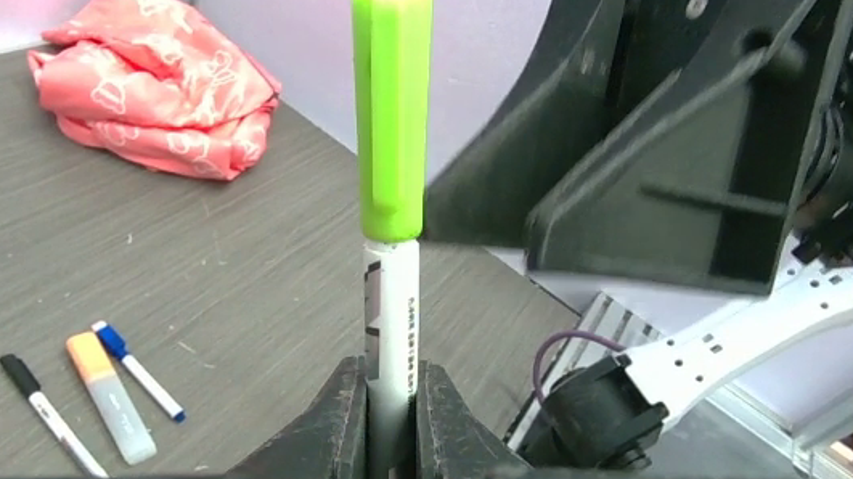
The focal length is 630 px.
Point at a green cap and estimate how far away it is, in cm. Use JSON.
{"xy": [392, 4], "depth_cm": 8.8}
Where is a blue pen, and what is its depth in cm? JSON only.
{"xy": [114, 344], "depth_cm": 50.7}
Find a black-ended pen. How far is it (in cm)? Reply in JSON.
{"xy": [15, 368], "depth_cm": 46.8}
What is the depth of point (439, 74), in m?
0.765
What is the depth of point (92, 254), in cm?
57.4
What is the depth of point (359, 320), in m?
0.636
